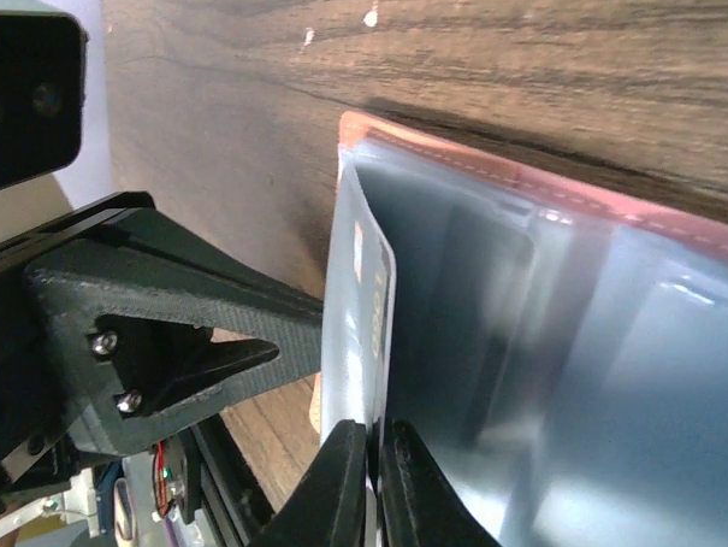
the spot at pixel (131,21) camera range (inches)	14.1
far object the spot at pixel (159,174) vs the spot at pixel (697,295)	spot at pixel (159,174)
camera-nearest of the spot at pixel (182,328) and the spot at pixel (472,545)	spot at pixel (472,545)
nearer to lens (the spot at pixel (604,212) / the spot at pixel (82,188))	spot at pixel (604,212)
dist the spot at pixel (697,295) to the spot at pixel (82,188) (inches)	25.6
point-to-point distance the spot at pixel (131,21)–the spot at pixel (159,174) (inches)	5.1
